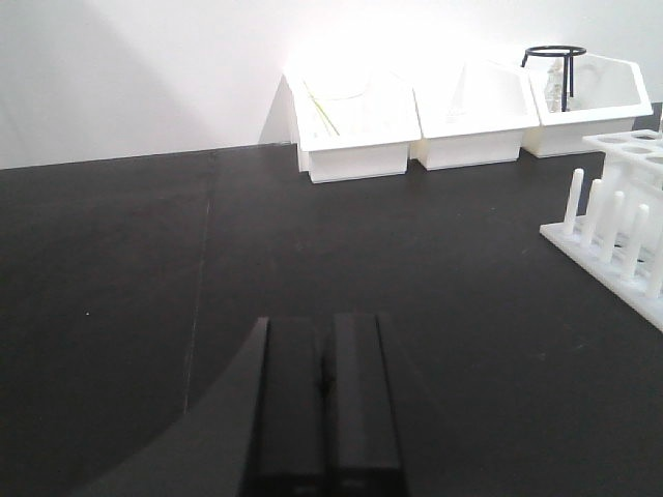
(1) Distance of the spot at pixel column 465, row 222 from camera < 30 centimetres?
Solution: nope
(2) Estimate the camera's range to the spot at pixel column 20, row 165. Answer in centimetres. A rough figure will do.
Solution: approx. 81 centimetres
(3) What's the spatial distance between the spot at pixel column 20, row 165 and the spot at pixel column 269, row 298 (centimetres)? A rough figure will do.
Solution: approx. 59 centimetres
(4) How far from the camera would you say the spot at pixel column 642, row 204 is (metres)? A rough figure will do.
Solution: approx. 0.41 metres
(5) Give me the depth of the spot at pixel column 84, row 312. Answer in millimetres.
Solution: approx. 446 millimetres
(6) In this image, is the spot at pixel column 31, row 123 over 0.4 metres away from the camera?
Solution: yep
